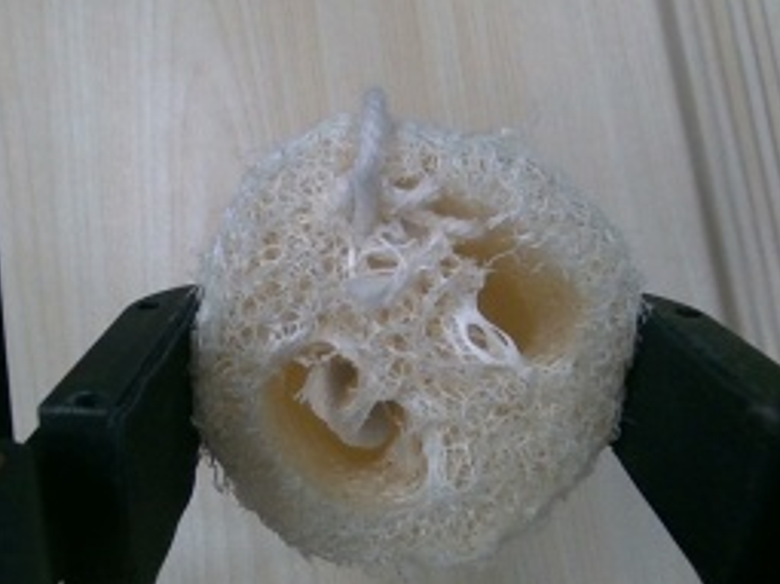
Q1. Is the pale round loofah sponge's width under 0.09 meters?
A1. yep

